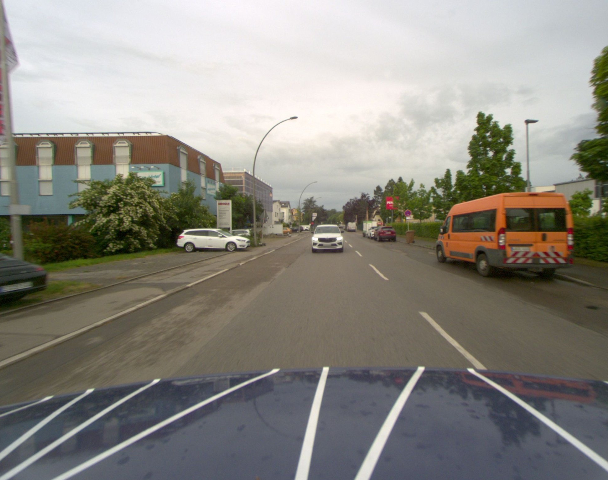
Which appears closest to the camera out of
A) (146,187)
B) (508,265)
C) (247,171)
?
(508,265)

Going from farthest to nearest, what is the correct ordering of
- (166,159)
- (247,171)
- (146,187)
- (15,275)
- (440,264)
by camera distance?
(247,171), (166,159), (146,187), (440,264), (15,275)

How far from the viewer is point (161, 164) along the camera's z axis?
29740 mm

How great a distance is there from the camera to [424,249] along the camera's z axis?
19.8m

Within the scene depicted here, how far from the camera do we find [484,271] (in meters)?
8.11

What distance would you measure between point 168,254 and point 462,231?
16.5 m

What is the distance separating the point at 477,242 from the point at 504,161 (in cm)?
1026

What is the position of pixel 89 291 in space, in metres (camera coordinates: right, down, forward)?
(-5.59, 1.32, 7.99)

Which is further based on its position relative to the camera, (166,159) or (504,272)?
(166,159)

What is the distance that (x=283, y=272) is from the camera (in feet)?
34.8

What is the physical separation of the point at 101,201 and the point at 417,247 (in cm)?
2111

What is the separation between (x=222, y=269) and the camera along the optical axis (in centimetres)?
1167

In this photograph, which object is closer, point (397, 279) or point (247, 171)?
point (397, 279)

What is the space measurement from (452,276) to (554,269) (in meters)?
2.74

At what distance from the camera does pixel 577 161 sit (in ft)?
27.2

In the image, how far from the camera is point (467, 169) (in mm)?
17946

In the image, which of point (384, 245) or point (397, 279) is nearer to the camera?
point (397, 279)

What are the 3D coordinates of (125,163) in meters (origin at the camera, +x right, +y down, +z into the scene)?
(-17.27, -7.56, 28.84)

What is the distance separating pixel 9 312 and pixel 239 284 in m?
4.64

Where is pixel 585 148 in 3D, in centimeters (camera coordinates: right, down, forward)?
(942, -303, 851)

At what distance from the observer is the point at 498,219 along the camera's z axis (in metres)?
7.39

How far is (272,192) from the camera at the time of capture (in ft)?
255

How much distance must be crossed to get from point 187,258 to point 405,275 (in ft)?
37.0
